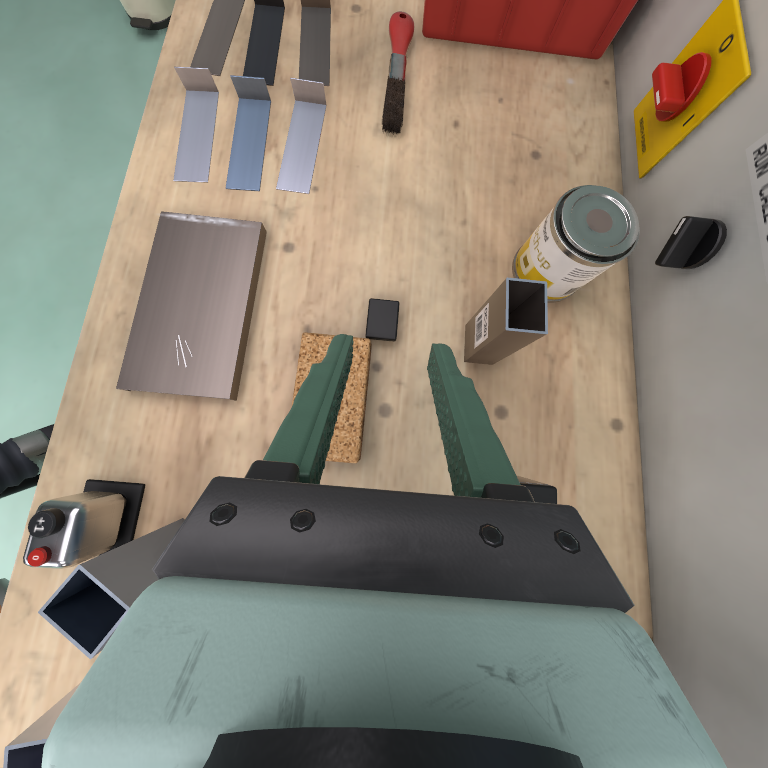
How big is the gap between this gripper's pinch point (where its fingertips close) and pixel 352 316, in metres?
0.136

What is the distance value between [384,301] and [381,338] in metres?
0.037

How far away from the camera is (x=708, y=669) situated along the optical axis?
20.8 centimetres

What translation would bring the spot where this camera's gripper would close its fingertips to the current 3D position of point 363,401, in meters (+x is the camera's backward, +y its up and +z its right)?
(-0.079, -0.034, -0.022)

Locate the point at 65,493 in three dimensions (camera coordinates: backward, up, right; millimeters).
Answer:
(-249, -96, -279)

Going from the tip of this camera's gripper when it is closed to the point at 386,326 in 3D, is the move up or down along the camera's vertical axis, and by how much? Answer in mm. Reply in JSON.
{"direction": "up", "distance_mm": 36}

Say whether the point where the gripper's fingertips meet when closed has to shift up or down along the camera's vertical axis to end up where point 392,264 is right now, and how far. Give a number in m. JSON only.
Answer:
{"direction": "up", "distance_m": 0.107}

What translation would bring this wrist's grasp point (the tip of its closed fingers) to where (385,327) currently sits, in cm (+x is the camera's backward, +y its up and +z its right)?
(-10.4, 3.5, -0.3)

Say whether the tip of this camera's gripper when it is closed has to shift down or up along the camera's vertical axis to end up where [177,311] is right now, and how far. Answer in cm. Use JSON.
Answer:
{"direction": "up", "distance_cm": 4.9}

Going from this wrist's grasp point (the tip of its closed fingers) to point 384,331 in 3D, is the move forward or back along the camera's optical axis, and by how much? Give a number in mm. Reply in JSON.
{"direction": "forward", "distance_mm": 103}

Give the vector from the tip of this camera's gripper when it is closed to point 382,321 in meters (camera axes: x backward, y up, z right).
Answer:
(-0.105, 0.041, -0.006)

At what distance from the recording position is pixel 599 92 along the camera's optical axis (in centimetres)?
35.3

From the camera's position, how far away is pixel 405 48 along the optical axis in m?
0.335

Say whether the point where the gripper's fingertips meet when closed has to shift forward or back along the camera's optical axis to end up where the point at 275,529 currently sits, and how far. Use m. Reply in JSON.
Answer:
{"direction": "back", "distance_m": 0.114}

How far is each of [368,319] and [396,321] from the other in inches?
1.06

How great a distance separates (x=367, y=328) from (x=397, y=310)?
1.35 inches

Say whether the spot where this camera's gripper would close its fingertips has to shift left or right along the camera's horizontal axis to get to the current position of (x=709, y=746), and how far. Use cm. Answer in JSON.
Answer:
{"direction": "right", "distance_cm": 3.6}

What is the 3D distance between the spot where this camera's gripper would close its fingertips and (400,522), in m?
0.120

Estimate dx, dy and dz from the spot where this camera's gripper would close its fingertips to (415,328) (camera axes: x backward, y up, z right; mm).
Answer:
(-122, 38, 28)

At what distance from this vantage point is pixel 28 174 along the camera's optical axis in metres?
1.229
